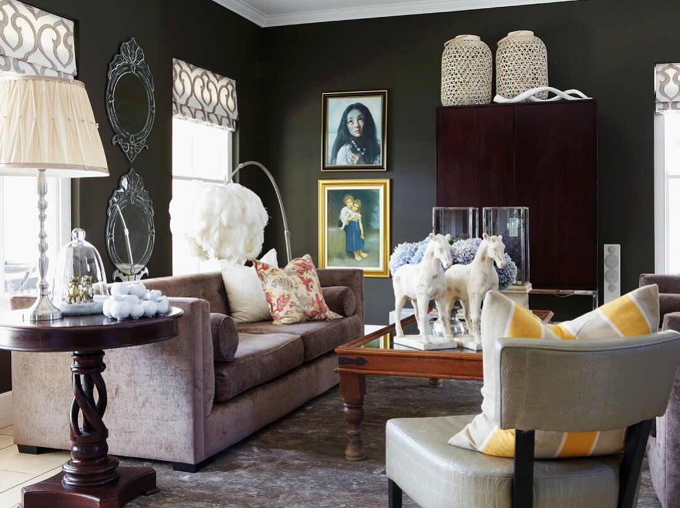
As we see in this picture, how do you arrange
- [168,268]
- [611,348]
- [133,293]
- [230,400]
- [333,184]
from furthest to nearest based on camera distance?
[333,184], [168,268], [230,400], [133,293], [611,348]

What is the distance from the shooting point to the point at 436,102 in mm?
6387

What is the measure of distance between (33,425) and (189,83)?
123 inches

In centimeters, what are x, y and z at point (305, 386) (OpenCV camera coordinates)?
(-20, 78, 417)

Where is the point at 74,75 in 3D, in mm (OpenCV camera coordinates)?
(-1628, -1096, 4353)

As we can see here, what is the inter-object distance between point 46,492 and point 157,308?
0.80 meters

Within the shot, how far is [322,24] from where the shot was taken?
6.71 meters

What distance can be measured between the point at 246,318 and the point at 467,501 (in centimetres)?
292

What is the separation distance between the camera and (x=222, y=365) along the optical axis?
3.36 m

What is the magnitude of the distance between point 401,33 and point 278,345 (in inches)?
147

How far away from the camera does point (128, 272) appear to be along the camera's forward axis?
4.83 m

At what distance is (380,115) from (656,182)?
243 centimetres

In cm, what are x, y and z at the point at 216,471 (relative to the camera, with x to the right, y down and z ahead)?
(-54, 96, 314)

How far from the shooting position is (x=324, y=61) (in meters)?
6.72

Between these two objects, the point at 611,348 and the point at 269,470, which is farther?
the point at 269,470

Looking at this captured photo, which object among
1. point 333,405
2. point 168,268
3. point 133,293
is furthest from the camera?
point 168,268

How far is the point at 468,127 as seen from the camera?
5.79 m

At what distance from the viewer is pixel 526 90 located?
5.79 metres

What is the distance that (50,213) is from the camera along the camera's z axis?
4313 millimetres

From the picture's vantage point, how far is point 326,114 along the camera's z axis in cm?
667

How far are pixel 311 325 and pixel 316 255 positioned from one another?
2.30 meters

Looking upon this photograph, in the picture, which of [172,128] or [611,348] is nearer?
[611,348]
